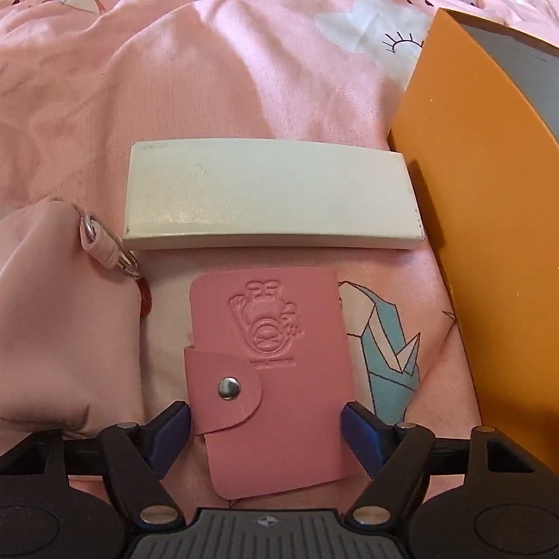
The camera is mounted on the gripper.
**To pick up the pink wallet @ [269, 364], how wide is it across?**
It's about 7.0 cm across.

